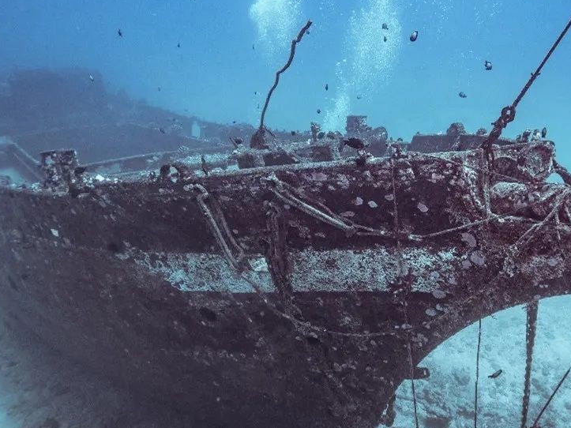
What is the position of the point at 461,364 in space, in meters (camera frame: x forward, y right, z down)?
(8.07, 3.54, 3.02)

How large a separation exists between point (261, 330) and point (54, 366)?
603cm

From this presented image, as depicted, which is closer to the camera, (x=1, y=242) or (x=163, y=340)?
(x=163, y=340)

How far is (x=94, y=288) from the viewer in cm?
586

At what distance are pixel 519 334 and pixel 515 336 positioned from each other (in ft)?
0.55

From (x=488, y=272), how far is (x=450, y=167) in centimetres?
85

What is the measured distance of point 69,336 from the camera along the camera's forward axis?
7358 millimetres

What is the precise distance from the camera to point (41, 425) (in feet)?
24.3

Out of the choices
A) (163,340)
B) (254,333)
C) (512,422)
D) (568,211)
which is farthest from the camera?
(512,422)

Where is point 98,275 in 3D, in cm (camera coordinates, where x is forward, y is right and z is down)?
(561, -217, 74)

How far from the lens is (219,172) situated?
12.6 feet

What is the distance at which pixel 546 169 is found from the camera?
3.75 m

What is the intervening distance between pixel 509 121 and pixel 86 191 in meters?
4.23

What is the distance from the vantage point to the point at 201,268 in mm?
4400

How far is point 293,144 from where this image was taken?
798 centimetres

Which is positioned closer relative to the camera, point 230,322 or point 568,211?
point 568,211

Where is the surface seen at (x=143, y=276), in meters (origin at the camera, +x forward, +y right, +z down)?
(4.98, -1.48, 0.69)

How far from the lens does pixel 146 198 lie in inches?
172

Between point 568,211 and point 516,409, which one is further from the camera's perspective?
point 516,409

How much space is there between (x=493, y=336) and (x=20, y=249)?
9.41 metres

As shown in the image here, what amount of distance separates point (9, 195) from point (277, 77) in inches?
166

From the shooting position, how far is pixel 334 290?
3.73 meters

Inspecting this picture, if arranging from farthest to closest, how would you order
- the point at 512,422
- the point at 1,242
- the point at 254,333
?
the point at 1,242 → the point at 512,422 → the point at 254,333
